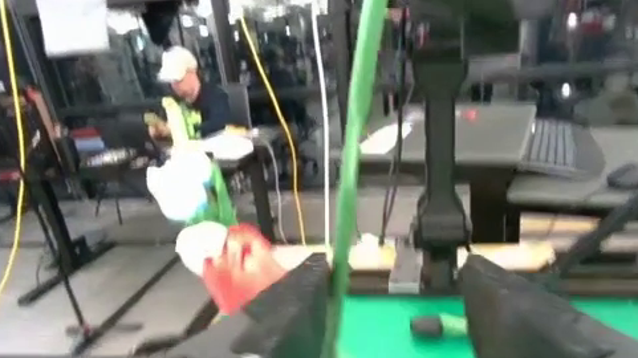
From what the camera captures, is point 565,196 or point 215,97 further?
point 215,97

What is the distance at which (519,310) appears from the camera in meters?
0.071

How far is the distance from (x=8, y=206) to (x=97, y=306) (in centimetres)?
205.7

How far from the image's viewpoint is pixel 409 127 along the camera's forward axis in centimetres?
119.1

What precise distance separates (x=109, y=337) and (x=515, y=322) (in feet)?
7.839

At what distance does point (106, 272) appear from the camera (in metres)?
2.774

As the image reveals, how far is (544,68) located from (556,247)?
2.862 meters

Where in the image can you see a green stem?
[356, 141]

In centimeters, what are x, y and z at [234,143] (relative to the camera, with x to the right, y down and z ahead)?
(-42.2, -17.5, 223.3)

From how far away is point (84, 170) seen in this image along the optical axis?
213.0 centimetres

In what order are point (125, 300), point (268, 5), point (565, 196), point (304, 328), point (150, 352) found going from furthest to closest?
point (268, 5)
point (125, 300)
point (565, 196)
point (150, 352)
point (304, 328)

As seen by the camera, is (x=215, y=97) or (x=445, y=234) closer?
(x=445, y=234)

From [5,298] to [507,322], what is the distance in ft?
10.437

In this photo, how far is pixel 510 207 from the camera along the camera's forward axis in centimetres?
90.2

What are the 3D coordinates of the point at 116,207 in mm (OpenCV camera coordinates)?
(-1703, 247, 3792)

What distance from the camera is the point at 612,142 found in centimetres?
107.9

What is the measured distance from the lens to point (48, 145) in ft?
7.008

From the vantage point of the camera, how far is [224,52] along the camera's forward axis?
3.396m
